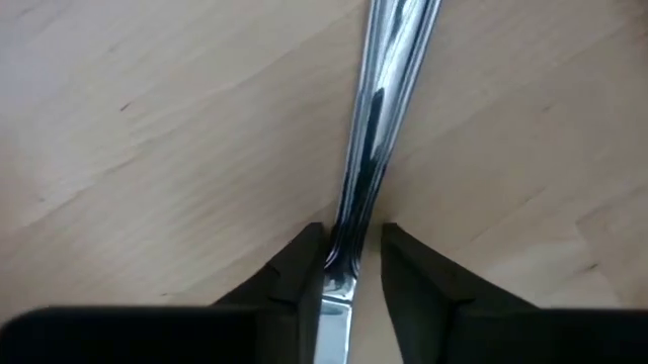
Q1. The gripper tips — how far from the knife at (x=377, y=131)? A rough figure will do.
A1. That's about 4 centimetres.

